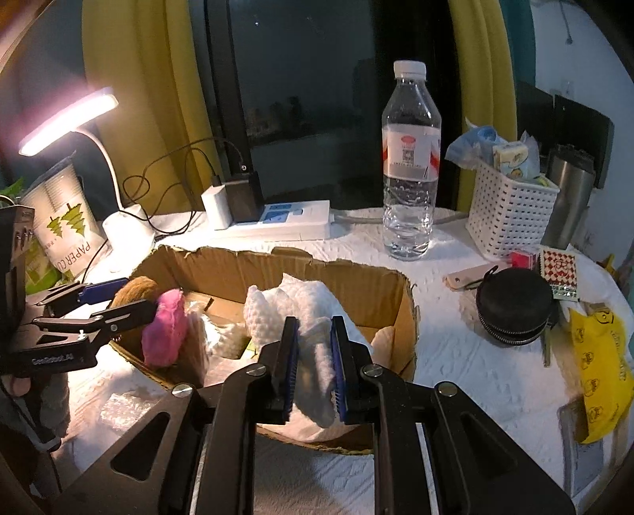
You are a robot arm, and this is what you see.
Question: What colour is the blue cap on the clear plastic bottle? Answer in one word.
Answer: White

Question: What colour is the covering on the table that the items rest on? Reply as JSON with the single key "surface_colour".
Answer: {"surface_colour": "white"}

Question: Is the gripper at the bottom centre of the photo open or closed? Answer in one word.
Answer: Open

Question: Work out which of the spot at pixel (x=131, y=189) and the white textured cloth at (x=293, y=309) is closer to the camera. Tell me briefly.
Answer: Pretty sure it's the white textured cloth at (x=293, y=309).

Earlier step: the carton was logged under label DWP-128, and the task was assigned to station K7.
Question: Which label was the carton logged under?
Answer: The carton was logged under label DWP-128.

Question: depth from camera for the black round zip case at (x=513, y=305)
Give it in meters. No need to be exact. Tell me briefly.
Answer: About 0.16 m.

